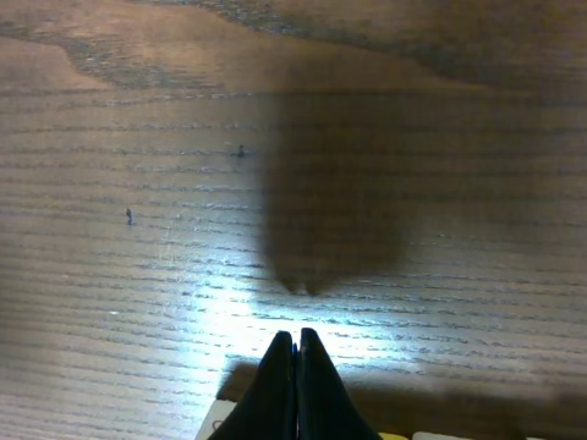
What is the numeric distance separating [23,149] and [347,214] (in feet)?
0.32

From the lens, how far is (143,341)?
4.83 inches

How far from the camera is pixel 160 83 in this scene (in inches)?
4.13

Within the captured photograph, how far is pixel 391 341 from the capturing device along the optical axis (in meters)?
0.11

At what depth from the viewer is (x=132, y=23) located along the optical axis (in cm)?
10.3

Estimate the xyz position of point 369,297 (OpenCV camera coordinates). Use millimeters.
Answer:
(21, 21, 110)

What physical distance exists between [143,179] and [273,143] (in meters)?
0.04

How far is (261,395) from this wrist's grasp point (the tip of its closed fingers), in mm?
32

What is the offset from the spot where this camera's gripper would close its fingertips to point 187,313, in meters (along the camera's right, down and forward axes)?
(-0.030, -0.006, 0.024)

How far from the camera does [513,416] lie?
0.365 feet

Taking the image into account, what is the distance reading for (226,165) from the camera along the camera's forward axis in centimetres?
10.7

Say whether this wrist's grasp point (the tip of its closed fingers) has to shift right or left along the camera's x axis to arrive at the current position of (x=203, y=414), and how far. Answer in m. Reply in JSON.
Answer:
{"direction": "left", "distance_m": 0.027}

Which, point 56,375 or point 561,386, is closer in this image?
point 561,386

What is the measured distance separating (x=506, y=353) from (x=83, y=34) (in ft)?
0.47

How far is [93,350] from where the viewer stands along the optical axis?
0.13 m

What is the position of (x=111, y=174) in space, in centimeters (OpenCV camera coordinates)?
(-5.2, -1.3, 11.2)

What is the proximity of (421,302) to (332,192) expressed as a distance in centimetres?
3.9

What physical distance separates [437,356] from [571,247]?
0.146ft

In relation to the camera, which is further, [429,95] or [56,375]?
[56,375]

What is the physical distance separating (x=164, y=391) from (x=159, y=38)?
10.5 centimetres

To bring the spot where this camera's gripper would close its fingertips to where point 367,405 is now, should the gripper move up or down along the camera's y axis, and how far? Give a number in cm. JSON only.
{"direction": "down", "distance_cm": 2.0}

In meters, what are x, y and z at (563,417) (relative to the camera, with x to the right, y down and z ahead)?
(0.074, 0.054, 0.109)

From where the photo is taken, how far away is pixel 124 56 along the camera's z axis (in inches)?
4.12

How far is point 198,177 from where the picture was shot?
109 mm
